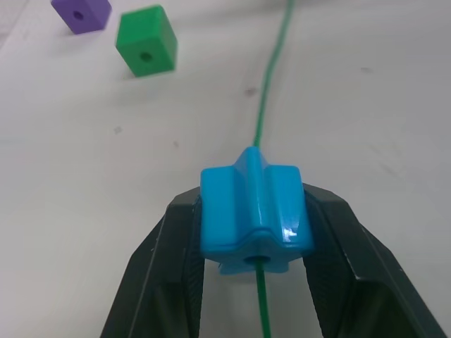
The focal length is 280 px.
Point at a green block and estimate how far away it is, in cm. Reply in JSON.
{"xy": [146, 42], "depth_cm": 16.4}
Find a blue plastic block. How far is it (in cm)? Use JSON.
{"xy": [254, 211], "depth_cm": 7.2}
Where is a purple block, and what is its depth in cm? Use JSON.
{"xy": [85, 15], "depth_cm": 21.4}
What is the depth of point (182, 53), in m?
0.189
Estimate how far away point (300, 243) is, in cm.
7.3
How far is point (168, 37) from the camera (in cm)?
17.6
